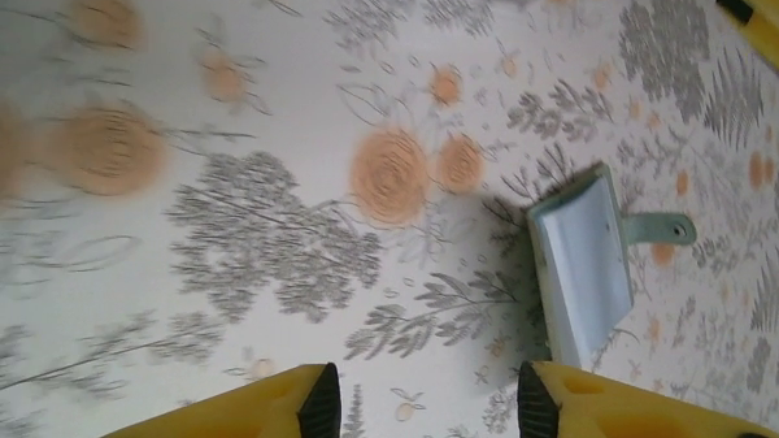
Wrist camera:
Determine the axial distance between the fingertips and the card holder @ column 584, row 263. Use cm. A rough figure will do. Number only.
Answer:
18
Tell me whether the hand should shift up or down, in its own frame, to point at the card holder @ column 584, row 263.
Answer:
down
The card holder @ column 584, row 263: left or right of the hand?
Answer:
right
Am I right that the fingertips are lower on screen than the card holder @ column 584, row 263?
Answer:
yes
